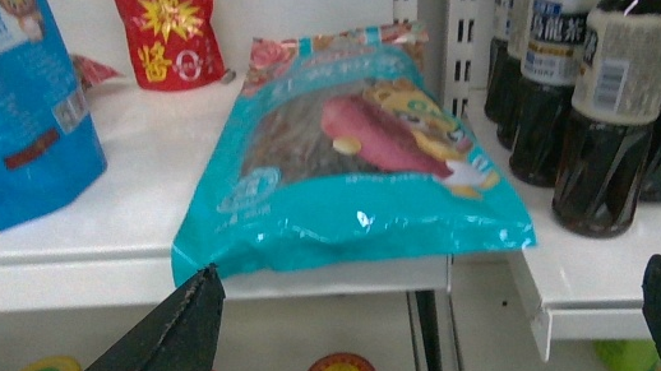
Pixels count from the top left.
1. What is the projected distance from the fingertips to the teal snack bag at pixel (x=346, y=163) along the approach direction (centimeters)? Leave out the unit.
20.4
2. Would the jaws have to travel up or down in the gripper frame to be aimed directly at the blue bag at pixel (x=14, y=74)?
down
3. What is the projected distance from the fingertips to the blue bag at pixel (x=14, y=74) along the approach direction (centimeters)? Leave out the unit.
24.1
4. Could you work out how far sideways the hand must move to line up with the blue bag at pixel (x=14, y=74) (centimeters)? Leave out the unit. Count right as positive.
-24.3
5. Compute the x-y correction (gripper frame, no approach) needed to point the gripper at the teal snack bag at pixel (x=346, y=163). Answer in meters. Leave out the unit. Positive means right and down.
(-0.029, 0.088)
